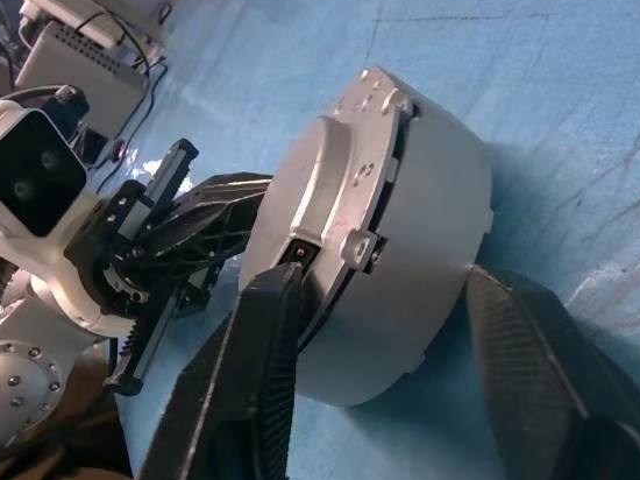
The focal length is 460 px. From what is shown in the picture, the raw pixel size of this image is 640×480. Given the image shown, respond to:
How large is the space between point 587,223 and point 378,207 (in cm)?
5.3

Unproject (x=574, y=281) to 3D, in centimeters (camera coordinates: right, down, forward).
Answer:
(5.8, 0.9, 10.3)

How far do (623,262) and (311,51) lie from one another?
230 millimetres

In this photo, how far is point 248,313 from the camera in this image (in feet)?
0.25

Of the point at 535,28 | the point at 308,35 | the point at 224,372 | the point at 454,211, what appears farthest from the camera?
the point at 308,35

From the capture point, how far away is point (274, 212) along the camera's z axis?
0.394ft

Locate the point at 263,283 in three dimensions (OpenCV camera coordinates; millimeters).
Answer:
(-10, 8, 84)

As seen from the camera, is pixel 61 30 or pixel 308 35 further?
pixel 61 30

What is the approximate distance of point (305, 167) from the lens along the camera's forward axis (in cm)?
11.0

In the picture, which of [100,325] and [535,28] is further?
[100,325]

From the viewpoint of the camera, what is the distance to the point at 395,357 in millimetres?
98

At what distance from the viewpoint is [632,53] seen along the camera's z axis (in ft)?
0.37

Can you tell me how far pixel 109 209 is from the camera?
0.18 m

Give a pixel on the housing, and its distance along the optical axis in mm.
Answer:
(405,213), 91 mm

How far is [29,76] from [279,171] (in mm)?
739

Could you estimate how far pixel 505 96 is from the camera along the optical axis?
143mm

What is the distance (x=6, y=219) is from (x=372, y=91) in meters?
0.14

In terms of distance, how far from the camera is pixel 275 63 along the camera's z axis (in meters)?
0.32
